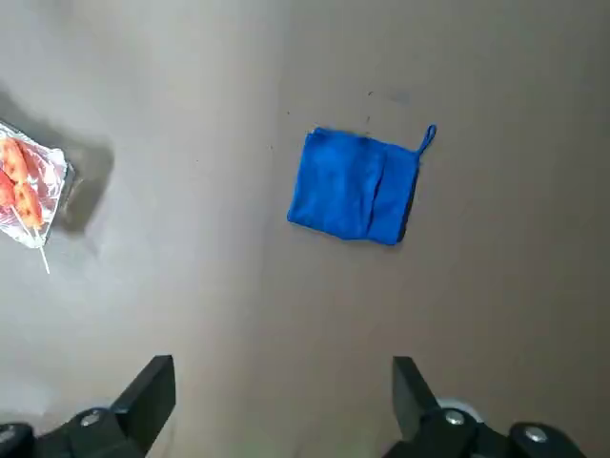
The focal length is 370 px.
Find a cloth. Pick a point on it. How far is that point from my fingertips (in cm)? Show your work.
Where the fingertips would meet: pixel (286, 360), depth ≈ 15.6 cm
Cloth: pixel (355, 186), depth ≈ 54.0 cm
Ahead = object depth - fingertip depth = 54.0 - 15.6 = 38.4 cm
Right of the fingertips ≈ 8.0 cm
Down from the fingertips ≈ -11.9 cm
Straight-line distance = √(ahead² + right² + down²) = √(38.4² + 8.0² + (-11.9)²) = 41.0 cm
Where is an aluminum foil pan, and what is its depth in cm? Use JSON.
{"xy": [50, 169], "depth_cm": 55.8}
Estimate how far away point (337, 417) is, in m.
0.606
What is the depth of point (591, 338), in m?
0.567
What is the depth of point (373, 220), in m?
0.546
